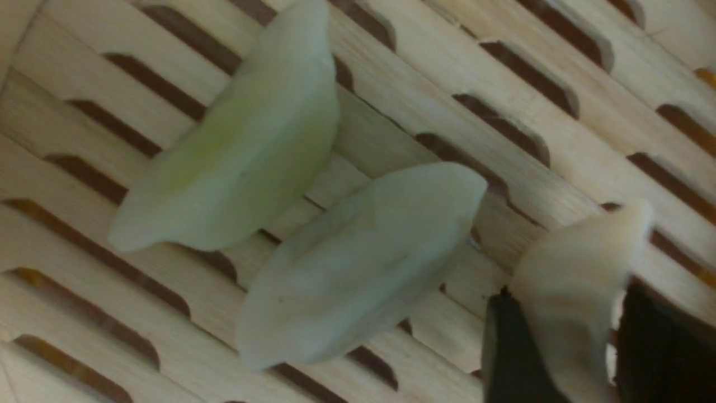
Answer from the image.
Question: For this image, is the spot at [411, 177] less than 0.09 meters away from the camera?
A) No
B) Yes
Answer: A

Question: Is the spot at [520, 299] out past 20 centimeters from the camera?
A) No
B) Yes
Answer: A

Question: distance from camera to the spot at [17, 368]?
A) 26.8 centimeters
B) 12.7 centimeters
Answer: B

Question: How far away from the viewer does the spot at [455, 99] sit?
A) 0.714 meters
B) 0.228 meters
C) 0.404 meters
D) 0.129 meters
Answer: D

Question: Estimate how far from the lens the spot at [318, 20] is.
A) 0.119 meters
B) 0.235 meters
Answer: A

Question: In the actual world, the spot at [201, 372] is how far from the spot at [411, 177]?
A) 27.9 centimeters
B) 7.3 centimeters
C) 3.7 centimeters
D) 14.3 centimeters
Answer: B

